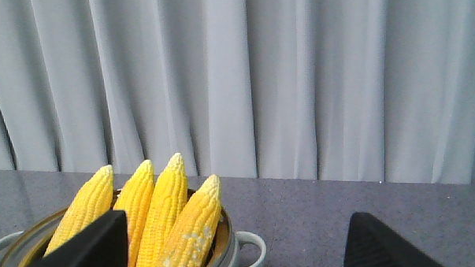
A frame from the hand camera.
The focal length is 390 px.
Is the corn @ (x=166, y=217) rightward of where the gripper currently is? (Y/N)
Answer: N
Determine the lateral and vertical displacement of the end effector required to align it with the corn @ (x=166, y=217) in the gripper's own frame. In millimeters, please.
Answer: left 82, then down 171
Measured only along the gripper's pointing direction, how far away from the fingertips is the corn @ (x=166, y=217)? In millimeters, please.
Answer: 288
